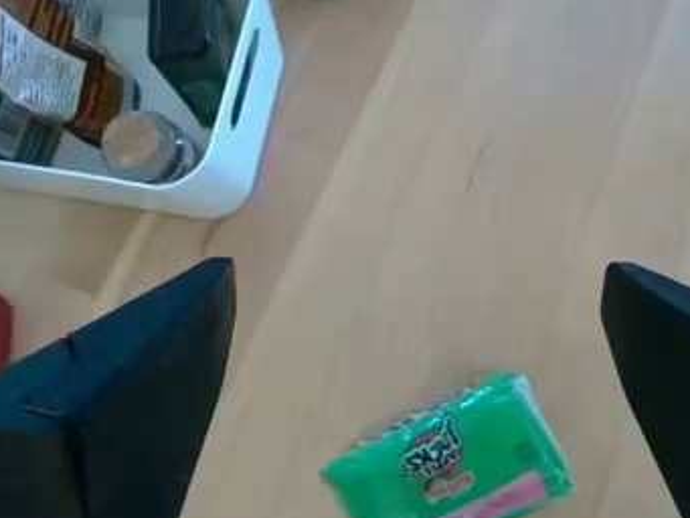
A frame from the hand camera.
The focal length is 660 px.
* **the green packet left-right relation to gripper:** right
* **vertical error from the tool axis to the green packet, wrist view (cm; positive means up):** -15.8
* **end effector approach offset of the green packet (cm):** 12.3
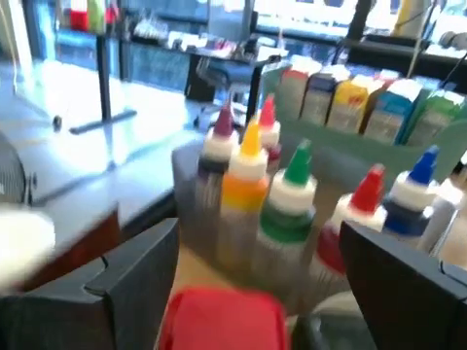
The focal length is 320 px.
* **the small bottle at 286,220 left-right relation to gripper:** right
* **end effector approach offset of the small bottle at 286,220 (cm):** 7.8
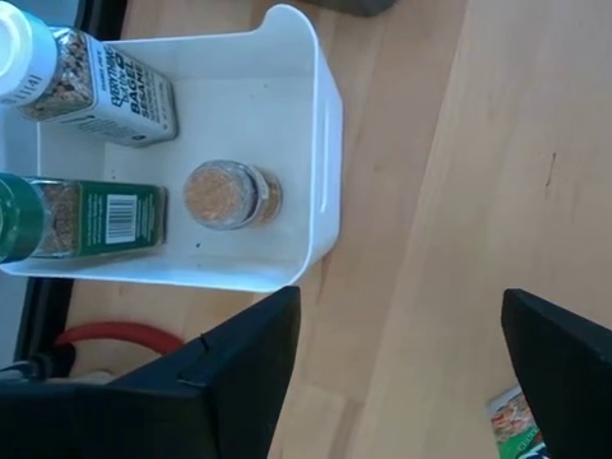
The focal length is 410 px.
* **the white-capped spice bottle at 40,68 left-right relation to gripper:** left
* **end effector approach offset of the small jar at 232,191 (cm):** 11.9
